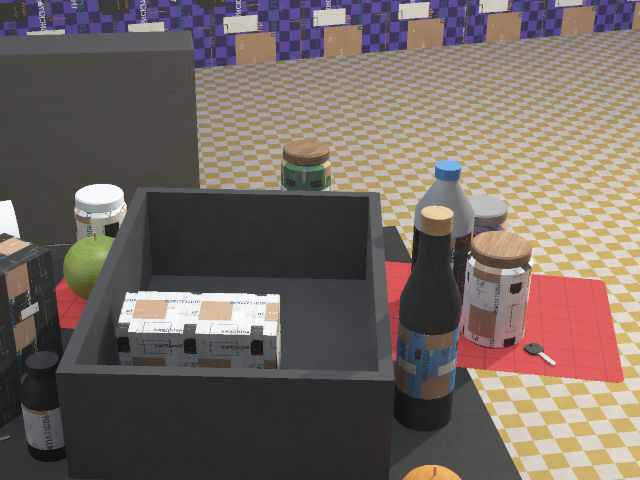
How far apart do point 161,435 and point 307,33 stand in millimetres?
3507

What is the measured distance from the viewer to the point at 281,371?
89.5cm

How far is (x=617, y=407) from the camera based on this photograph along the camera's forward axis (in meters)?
2.13

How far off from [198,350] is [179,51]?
1669mm

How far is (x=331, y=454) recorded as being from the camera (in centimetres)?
92.4

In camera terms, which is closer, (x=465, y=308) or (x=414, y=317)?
(x=414, y=317)

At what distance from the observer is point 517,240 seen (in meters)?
1.13

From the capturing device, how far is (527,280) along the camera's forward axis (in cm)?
111.7

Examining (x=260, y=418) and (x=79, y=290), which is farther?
(x=79, y=290)

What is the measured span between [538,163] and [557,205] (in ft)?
1.06

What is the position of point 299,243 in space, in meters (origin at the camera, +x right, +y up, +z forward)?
(-0.026, -0.004, 1.260)

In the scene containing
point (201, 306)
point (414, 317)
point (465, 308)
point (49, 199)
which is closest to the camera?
point (414, 317)

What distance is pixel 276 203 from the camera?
1235mm

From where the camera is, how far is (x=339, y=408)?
90.0cm

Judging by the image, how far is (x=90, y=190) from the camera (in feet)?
4.22

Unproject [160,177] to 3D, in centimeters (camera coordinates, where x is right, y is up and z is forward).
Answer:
(-43.0, 16.8, 270.4)

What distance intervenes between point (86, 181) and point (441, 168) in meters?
1.72
